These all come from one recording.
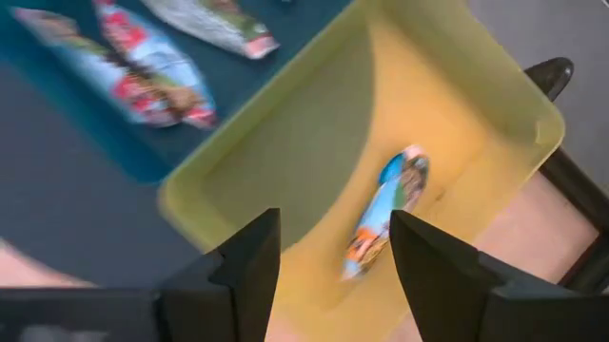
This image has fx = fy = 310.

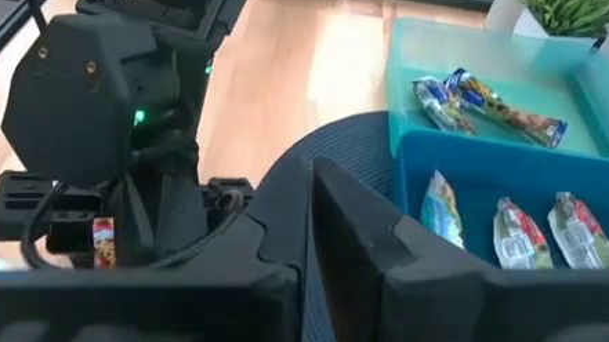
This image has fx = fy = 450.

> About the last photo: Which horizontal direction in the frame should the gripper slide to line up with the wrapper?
Right
